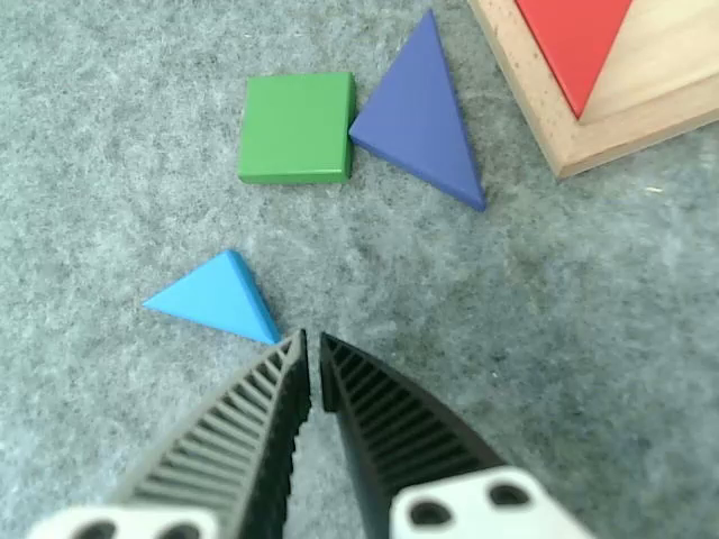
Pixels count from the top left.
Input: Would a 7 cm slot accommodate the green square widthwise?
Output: yes
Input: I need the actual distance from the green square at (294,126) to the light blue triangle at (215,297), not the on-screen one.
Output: 5.9 cm
